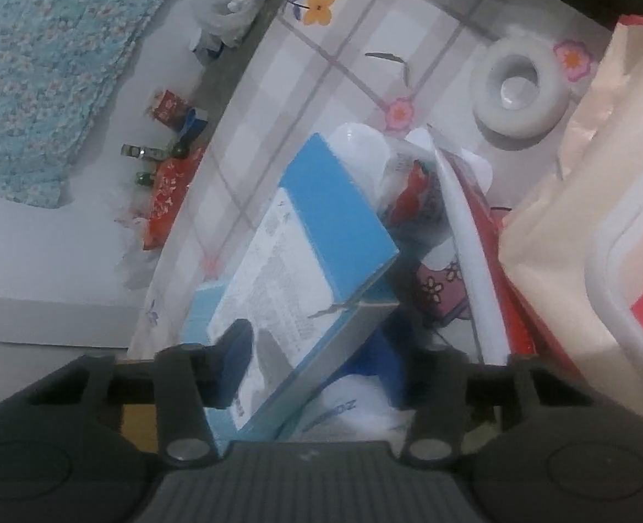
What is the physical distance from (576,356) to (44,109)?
5.586 ft

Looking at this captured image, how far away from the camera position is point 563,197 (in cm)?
11.1

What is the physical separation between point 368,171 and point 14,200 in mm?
1834

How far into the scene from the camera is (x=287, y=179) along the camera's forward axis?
0.162 metres

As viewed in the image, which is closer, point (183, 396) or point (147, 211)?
point (183, 396)

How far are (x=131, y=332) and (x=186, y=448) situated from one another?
1623 millimetres

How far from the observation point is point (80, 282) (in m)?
1.404

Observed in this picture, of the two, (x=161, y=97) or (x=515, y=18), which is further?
(x=161, y=97)

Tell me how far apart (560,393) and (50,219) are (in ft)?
6.297

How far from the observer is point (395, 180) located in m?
0.156

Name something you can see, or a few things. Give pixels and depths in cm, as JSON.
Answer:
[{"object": "blue-and-white cardboard box", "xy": [304, 276], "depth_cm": 14.6}]

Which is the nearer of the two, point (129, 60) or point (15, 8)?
point (15, 8)

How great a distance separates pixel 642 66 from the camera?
0.088m

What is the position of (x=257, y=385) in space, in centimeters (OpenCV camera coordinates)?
(-2.8, 5.5, 17.6)

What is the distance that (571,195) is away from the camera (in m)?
0.108

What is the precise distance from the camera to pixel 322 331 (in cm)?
13.7

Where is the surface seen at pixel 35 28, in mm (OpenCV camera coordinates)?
(-1003, -796, 1013)

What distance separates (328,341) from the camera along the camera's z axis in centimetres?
13.7
